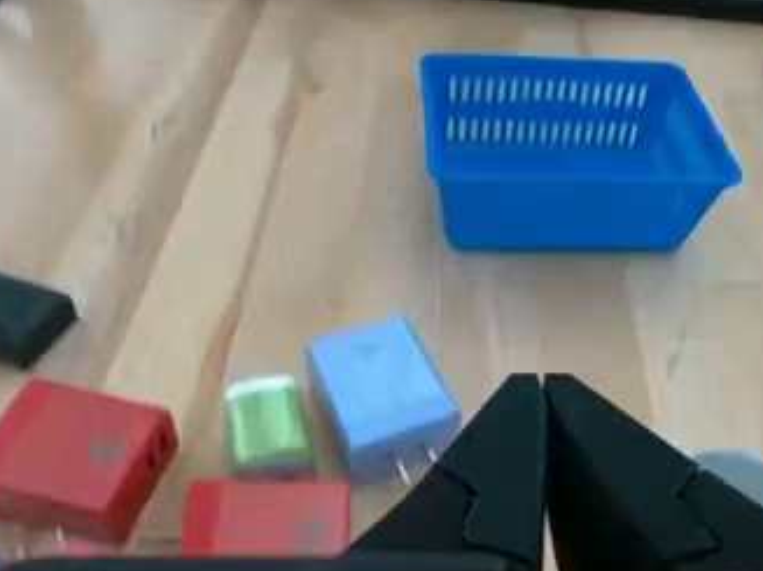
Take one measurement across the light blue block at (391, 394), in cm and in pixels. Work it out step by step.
Actual size: about 4.6 cm
Edges: (330, 421), (440, 374)
Size in pixels = sqrt((440 - 330)^2 + (421 - 374)^2) = 120 px
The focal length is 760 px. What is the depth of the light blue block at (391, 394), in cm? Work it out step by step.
Depth = focal length * actual size / size in pixels = 760 * 4.6 / 120 = 29.1 cm
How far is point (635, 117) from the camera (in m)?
0.449
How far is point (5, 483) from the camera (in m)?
0.249
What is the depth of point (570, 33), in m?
0.569
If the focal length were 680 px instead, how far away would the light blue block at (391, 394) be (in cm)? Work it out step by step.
Depth = focal length * actual size / size in pixels = 680 * 4.6 / 120 = 26.1 cm
